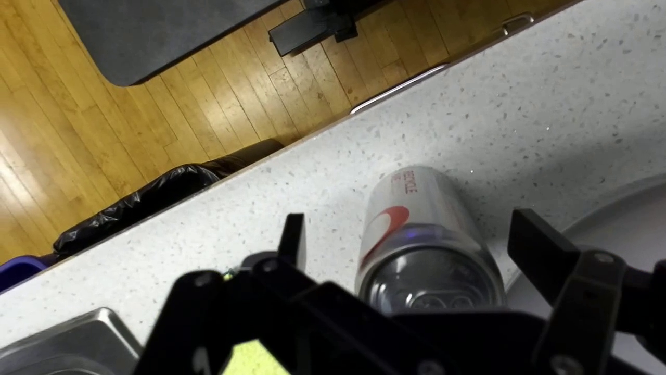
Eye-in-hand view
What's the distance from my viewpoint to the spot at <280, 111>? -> 44.1 inches
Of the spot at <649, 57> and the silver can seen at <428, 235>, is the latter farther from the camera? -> no
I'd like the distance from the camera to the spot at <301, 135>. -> 44.5 inches
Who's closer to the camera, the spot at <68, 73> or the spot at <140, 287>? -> the spot at <140, 287>
